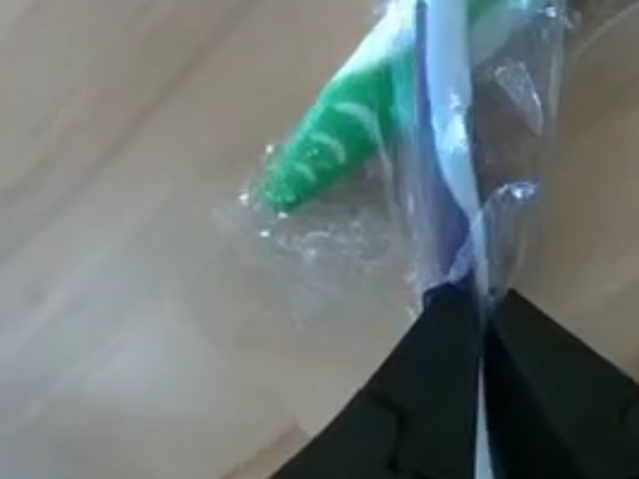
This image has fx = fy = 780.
Tell me which of the spot at pixel x=525, y=432 and the green-handled toothbrush at x=355, y=113 is more distant from the lens.
Answer: green-handled toothbrush at x=355, y=113
Which one is less deep in the scene, the spot at pixel x=637, y=334 or the spot at pixel x=326, y=465?
Answer: spot at pixel x=326, y=465
Guess how far the spot at pixel x=465, y=290 is from the lens. Give it in metres. Digits only.
Answer: 0.102
what is distance of the spot at pixel x=96, y=22 to the camera
Give it in metres. Digits only.
Answer: 0.112
How much further from the lens than the spot at pixel x=364, y=441 is the spot at pixel x=360, y=235, in metres? Digits only.
Answer: 0.052
Could you tell me how far apart the spot at pixel x=326, y=465 and the green-handled toothbrush at x=355, y=113 really are, in metres? Digits only.
Answer: 0.057
dist the spot at pixel x=364, y=441 to the spot at pixel x=637, y=334, in metres? Digits only.
Answer: 0.067
